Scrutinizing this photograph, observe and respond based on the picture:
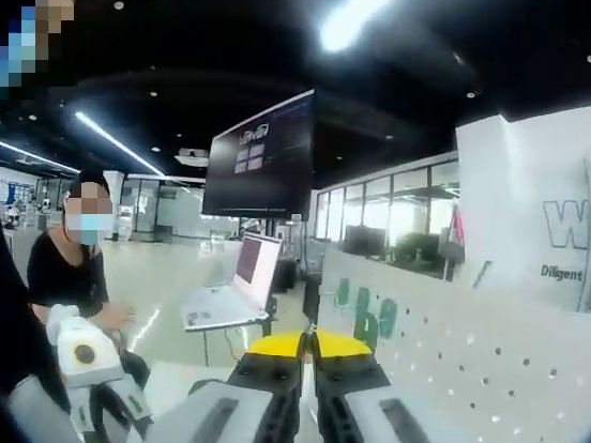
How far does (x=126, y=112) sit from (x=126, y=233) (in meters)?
4.547

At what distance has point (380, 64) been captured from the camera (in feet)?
5.678

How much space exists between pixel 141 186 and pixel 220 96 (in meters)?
5.149

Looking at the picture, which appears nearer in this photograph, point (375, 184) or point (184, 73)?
point (184, 73)

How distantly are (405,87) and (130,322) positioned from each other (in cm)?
409.8

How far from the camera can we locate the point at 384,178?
173.86 inches

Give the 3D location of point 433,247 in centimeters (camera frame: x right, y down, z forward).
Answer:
(210.1, 39.9, 299.6)

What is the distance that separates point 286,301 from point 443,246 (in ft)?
7.932

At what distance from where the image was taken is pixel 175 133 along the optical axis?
3.546 m

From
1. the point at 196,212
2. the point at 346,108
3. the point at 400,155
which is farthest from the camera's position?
the point at 196,212

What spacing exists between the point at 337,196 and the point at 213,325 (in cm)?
509.8

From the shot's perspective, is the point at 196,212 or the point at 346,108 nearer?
the point at 346,108

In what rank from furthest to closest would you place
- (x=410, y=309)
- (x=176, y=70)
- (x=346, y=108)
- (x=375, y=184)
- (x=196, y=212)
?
(x=196, y=212) > (x=375, y=184) > (x=346, y=108) > (x=176, y=70) > (x=410, y=309)

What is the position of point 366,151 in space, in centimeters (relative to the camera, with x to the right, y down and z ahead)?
(124.9, -124.5, 373.1)

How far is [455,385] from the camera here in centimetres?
10.8

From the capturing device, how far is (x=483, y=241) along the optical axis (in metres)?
1.799

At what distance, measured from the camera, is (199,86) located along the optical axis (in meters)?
2.187

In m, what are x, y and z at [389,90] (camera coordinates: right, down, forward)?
(1.034, -1.482, 2.077)

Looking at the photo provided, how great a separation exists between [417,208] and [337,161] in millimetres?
1800

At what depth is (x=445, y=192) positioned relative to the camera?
9.959 feet

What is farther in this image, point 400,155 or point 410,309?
point 400,155

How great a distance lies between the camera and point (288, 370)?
6.7 cm

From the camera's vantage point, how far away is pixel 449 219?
2943mm
